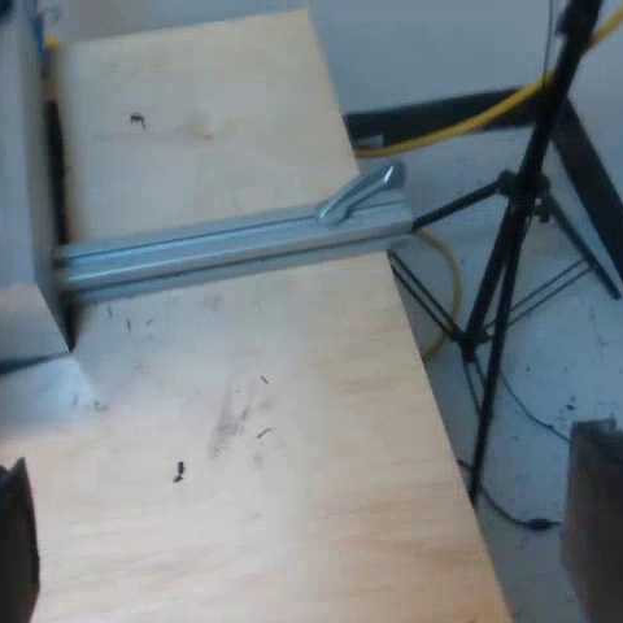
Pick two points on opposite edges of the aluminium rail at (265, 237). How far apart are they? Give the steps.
Physical size ~ 23.4 cm
Endpoints: (67, 291), (403, 200)
Size in pixels = sqrt((403 - 67)**2 + (291 - 200)**2) = 348 px
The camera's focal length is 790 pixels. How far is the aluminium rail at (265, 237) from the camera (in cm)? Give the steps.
Distance = focal length * physical size / size in pixels = 790 * 23.4 / 348 = 53.1 cm
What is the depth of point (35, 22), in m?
0.612
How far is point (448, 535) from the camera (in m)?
0.447
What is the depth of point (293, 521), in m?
0.453
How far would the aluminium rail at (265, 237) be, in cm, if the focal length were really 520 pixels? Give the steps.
Distance = focal length * physical size / size in pixels = 520 * 23.4 / 348 = 35.0 cm
